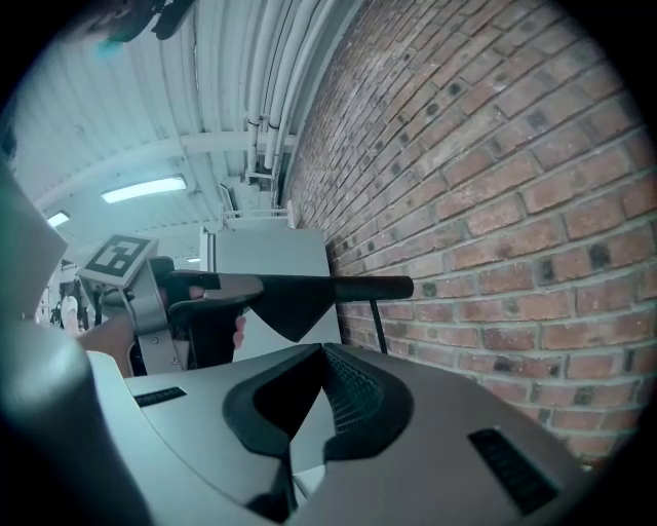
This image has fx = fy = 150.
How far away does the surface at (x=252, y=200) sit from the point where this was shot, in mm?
around 1886 mm
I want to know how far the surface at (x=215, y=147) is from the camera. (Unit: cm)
around 109.5 cm
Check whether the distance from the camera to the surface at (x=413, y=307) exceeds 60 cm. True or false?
false
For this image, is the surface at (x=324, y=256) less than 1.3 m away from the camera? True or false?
true
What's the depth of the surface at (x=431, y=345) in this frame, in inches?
around 13.1 in
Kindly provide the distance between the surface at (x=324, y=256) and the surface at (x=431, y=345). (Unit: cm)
around 53.5 cm
